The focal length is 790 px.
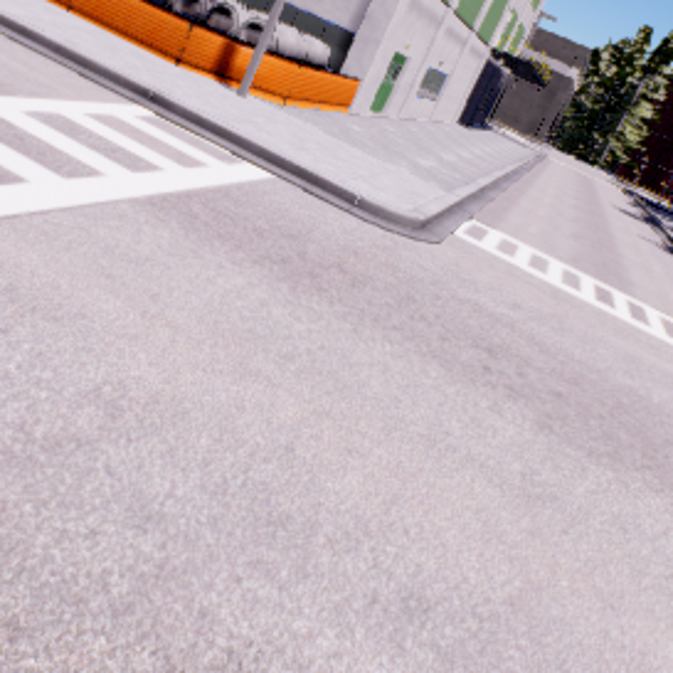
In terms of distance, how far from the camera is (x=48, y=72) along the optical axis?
12600 millimetres

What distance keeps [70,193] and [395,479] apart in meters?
4.58

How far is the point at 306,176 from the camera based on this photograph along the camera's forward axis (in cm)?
1323

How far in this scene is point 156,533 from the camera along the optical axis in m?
4.16

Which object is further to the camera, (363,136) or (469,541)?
(363,136)

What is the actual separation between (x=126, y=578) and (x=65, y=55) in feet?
41.6

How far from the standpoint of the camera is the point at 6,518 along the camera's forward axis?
3.77 meters

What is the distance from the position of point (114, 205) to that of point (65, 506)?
4.86m

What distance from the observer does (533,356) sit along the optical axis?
1002 centimetres

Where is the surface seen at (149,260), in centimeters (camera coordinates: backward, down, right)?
(-730, -74, -176)

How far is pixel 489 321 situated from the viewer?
10.6 metres

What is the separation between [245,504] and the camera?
471cm

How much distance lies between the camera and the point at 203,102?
1490 centimetres

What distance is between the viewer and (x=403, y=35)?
91.5 ft

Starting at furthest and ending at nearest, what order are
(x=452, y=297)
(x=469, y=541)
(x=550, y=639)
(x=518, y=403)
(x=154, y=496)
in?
(x=452, y=297), (x=518, y=403), (x=469, y=541), (x=550, y=639), (x=154, y=496)

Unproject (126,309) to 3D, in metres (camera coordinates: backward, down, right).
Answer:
(-6.21, -0.24, -1.66)

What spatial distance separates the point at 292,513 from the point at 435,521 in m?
1.14

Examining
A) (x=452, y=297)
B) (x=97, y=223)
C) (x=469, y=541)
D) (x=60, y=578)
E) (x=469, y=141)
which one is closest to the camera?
(x=60, y=578)

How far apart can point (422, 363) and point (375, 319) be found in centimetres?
86

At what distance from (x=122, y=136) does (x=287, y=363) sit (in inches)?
233

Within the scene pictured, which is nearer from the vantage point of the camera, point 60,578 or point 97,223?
point 60,578

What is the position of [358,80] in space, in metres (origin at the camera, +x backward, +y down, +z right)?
(-25.37, -8.60, 0.73)

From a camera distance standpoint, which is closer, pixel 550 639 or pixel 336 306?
pixel 550 639
